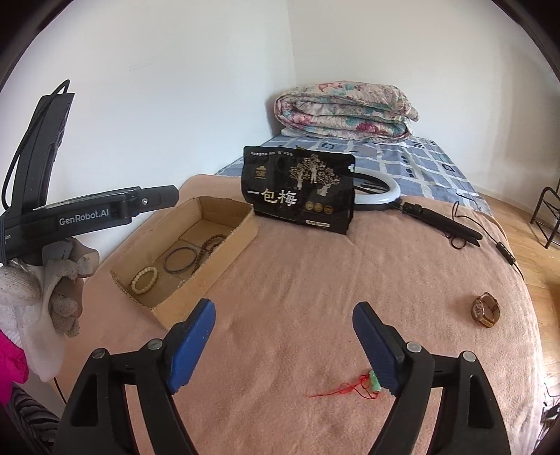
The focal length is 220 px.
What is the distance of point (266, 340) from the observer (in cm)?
25.7

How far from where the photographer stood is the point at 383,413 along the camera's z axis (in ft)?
0.540

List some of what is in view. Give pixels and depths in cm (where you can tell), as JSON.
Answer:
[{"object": "dark ring bangle", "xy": [180, 259]}, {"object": "open cardboard box", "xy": [224, 261], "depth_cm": 34.1}, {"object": "black tripod", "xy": [413, 205], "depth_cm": 42.1}, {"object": "black snack bag", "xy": [299, 189], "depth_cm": 40.7}, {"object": "cream bead bracelet", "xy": [142, 278]}, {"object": "gold watch", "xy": [486, 310]}]

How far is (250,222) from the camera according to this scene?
0.382 meters

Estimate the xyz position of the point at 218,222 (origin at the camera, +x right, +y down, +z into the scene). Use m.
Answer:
(-0.137, -0.047, 0.459)

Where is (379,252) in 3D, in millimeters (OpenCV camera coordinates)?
(175, 17, 359)

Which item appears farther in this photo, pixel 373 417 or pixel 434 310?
pixel 434 310

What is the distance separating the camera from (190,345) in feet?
0.261

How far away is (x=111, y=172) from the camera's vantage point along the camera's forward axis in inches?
15.48

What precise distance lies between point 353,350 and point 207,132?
783 millimetres

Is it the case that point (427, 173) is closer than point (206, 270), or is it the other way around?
point (206, 270)

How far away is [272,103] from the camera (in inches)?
40.79

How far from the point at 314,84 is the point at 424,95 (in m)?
0.830

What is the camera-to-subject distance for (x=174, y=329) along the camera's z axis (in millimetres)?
83

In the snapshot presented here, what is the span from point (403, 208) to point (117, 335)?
2.084ft

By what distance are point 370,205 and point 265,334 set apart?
1.143ft

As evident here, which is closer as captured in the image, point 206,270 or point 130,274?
point 206,270

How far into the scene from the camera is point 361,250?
1.207 feet
